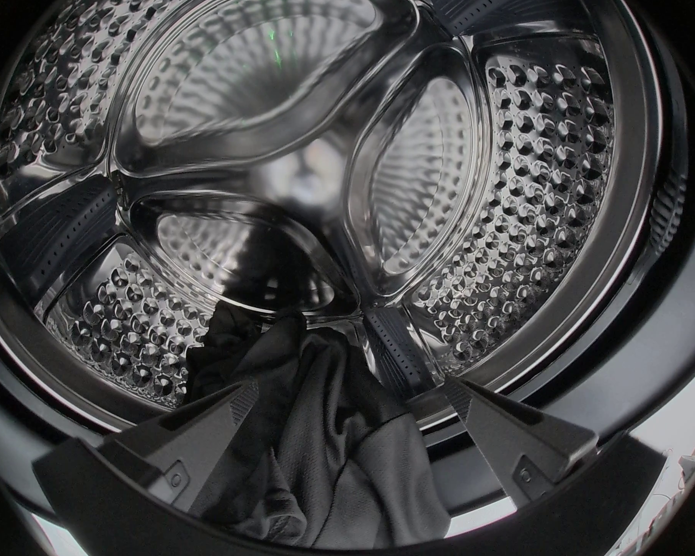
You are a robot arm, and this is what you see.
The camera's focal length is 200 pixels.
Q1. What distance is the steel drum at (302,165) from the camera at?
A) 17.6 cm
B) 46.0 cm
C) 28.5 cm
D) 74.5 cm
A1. A)

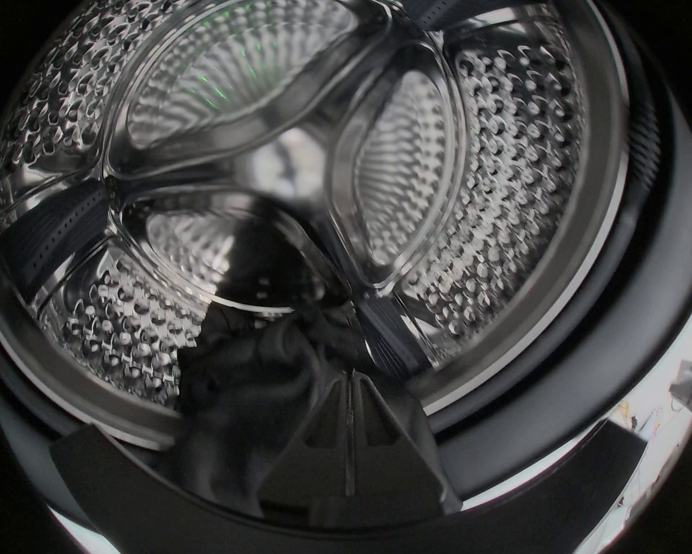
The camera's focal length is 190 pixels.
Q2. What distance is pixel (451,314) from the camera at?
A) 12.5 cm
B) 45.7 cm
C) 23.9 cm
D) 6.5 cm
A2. C)

